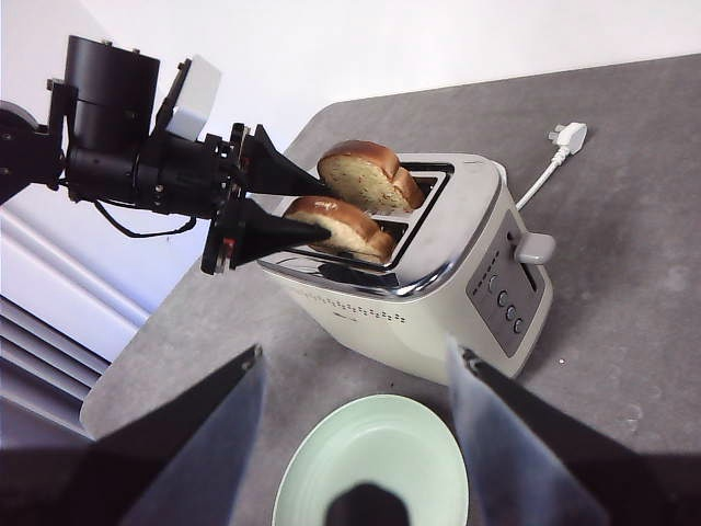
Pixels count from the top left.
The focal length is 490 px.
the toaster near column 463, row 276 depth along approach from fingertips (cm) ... 22.1
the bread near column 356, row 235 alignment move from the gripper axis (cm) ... 0.1 left, 5.1 down
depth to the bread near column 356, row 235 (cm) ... 39.5
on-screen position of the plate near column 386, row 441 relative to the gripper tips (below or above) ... below
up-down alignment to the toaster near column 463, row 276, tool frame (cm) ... 7.0 down
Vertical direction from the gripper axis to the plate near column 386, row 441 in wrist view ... down
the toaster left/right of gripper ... right
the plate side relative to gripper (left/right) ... right
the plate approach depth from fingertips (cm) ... 28.5
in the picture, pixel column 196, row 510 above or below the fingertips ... below
